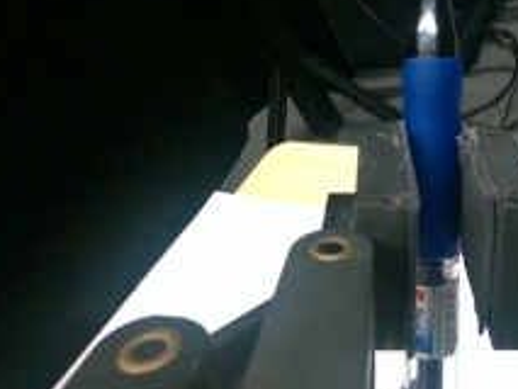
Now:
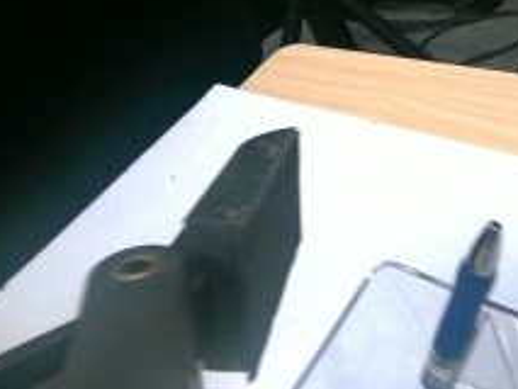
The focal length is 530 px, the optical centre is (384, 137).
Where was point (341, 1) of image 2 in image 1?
[322, 76]
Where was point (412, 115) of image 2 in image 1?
hidden
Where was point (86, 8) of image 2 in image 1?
[76, 115]
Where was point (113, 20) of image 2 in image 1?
[102, 123]
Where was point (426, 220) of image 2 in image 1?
hidden
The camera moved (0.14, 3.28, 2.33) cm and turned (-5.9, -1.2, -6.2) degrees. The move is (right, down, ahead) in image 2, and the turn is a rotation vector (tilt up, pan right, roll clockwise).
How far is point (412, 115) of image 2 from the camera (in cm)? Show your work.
In image 1: hidden, so can't triangulate
Depth ~ 42.9 cm
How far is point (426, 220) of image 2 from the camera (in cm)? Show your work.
In image 1: hidden, so can't triangulate
Depth ~ 32.5 cm
